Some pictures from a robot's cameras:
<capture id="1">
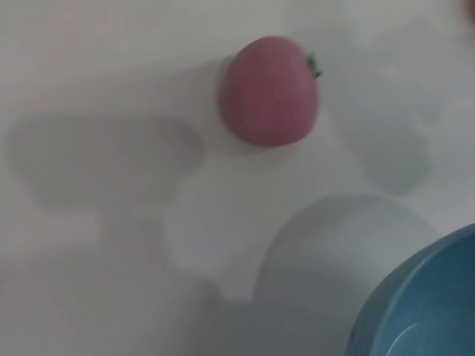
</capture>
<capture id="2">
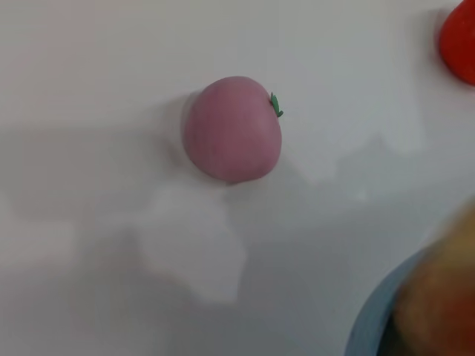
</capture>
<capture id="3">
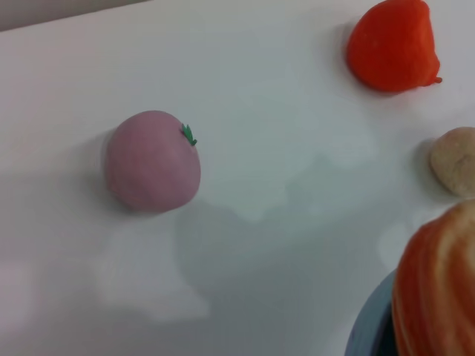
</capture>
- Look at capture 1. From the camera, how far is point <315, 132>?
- 0.296 meters
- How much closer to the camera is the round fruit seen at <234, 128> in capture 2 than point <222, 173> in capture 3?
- 0.078 meters
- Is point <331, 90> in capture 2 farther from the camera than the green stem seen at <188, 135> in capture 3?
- Yep
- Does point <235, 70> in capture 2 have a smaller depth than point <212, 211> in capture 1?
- Nope
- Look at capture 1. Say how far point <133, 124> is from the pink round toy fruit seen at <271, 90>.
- 0.084 meters
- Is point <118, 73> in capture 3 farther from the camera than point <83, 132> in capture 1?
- Yep
